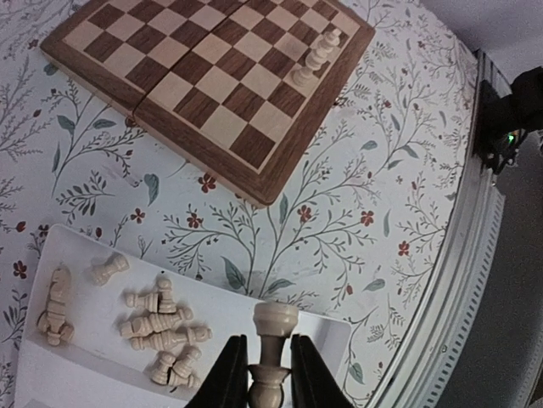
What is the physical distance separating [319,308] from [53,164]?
28.6 centimetres

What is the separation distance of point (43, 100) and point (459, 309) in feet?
1.83

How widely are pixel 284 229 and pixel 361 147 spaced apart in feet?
0.43

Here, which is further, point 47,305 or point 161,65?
point 161,65

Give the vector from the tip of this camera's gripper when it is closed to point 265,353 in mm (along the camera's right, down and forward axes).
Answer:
(-1, 0, -4)

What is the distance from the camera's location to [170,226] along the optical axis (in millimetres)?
238

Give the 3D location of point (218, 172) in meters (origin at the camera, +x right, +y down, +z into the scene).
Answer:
(-0.042, -0.023, 0.234)

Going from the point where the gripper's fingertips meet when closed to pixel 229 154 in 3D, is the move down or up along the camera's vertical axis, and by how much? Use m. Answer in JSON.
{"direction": "up", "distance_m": 0.090}

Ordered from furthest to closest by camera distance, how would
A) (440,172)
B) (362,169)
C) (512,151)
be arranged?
(512,151) → (440,172) → (362,169)

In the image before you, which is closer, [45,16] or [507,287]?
[45,16]

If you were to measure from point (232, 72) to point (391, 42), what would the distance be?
273 millimetres

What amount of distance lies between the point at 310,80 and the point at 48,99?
26.8cm

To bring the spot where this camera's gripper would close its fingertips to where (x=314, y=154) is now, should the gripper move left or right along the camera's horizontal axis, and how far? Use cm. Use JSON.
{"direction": "right", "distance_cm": 4.6}

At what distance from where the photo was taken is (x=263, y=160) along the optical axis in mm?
246

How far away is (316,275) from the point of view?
26.9 centimetres

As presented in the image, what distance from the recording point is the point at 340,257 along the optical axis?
0.28 meters

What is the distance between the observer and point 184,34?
0.798 ft

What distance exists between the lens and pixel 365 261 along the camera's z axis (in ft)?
0.94

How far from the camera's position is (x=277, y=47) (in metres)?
0.27

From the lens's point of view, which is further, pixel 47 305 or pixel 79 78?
pixel 79 78

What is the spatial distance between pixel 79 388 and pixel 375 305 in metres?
0.31

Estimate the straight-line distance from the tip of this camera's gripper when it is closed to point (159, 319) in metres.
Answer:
0.15

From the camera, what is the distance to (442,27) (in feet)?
1.42

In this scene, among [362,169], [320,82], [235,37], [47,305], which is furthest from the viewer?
[362,169]

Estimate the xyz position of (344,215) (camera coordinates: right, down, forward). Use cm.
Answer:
(7.6, 1.6, 28.9)

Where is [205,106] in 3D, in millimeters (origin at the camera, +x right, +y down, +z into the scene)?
(-55, -80, 238)

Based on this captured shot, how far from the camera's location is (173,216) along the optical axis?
240mm
